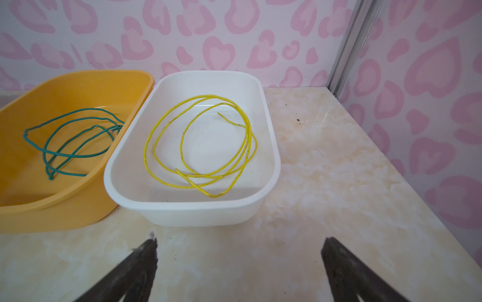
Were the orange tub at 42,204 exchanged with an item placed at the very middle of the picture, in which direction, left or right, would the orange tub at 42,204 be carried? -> right
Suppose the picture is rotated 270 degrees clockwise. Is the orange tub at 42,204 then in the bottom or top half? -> bottom
